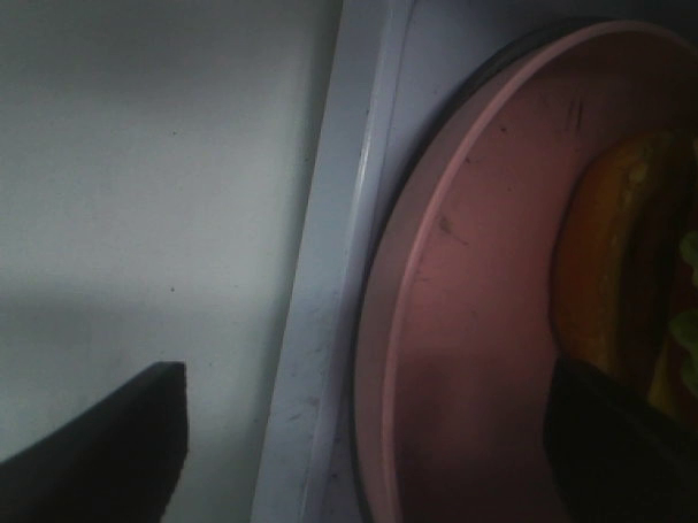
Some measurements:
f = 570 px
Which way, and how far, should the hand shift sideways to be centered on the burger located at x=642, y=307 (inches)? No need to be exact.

It comes to 4in right.

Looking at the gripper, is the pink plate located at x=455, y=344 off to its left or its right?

Going by the photo, right.

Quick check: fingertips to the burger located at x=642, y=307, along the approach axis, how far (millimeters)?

About 65mm, forward only.

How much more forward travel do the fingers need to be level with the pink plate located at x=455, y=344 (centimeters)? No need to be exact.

Estimated 6cm.

